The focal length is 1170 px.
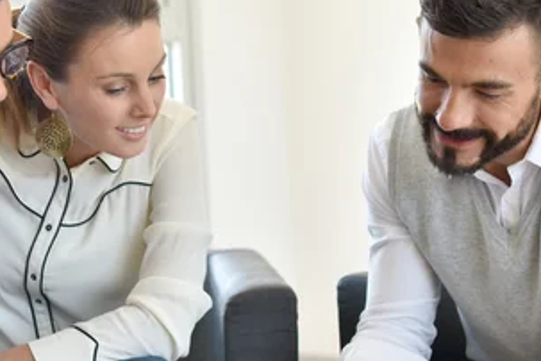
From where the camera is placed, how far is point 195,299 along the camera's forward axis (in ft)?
6.26

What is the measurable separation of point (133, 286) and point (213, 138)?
1844 millimetres

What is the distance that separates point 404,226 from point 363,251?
1.92 meters

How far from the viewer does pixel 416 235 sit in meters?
1.98

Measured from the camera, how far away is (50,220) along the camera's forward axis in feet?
6.25

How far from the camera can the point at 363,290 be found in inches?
84.5

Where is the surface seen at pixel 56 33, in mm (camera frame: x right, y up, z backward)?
(-354, 244, -1909)

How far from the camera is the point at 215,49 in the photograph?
3.79 meters

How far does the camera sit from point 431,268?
2030 millimetres

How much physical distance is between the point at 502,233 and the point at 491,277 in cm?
7

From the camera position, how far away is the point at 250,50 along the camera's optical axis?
12.9ft

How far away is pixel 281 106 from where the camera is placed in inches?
160

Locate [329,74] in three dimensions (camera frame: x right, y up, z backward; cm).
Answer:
(20, 36, -396)

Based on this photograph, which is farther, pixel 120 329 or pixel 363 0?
pixel 363 0

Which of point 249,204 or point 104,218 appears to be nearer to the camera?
point 104,218

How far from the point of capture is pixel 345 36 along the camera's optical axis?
12.8 feet

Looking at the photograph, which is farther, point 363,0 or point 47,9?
point 363,0

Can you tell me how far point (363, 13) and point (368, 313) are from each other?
6.52 ft

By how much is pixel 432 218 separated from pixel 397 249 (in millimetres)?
105

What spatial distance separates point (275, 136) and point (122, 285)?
2117mm

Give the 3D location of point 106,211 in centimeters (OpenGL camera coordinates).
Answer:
(-28, -5, -196)
